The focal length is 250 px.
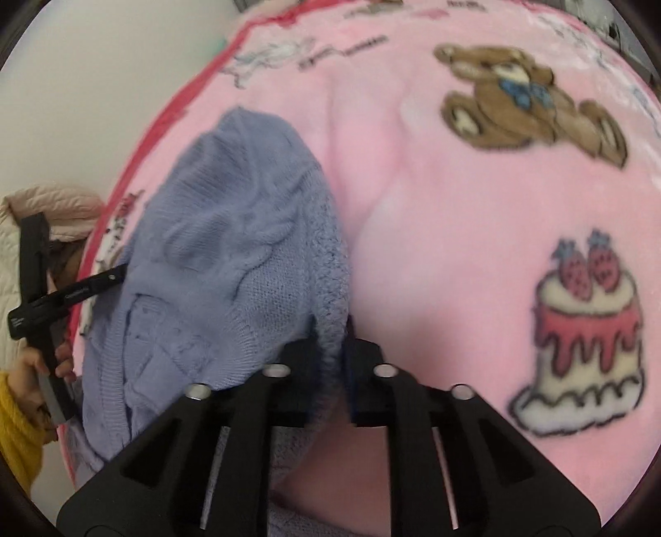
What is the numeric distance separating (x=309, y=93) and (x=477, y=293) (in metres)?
0.256

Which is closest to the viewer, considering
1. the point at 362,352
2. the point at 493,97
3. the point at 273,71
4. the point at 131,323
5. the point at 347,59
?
the point at 362,352

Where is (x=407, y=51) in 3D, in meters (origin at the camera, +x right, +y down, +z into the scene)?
(0.094, -0.255, 0.216)

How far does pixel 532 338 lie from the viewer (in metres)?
0.084

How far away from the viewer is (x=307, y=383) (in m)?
0.071

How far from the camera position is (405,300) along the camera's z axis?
11.5 centimetres

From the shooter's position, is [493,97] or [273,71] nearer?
[493,97]

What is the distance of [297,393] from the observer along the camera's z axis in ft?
0.219

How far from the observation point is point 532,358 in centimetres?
8.0

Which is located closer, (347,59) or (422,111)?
(422,111)

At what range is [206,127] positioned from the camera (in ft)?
0.987

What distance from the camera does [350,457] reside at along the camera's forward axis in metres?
0.092

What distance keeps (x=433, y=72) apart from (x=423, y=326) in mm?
235

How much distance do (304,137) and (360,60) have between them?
0.159m

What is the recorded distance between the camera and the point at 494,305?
0.097m

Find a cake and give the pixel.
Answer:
(587, 339)

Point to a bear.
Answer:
(533,99)

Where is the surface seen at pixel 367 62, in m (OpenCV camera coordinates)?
(0.045, -0.237, 0.230)

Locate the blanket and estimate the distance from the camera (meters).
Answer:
(455,215), 0.121 meters

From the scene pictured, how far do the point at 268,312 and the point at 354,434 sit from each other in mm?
77
